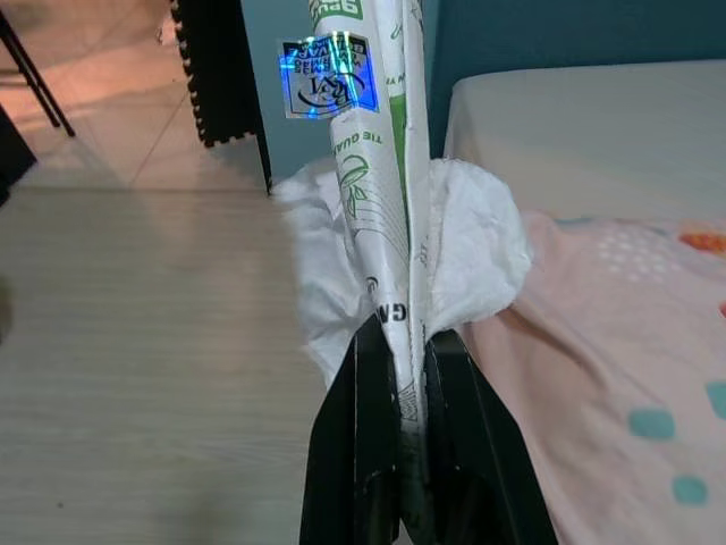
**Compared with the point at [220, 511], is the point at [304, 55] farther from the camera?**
nope

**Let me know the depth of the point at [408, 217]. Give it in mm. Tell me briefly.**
Close to 103 millimetres.

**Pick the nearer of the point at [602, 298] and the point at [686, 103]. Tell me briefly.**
The closer one is the point at [602, 298].

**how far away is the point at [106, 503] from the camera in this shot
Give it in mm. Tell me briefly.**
Estimated at 820 millimetres.

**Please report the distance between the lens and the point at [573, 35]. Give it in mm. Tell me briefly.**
It's roughly 932 millimetres from the lens.

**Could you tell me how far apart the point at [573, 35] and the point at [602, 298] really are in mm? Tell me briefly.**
The distance is about 802 millimetres.

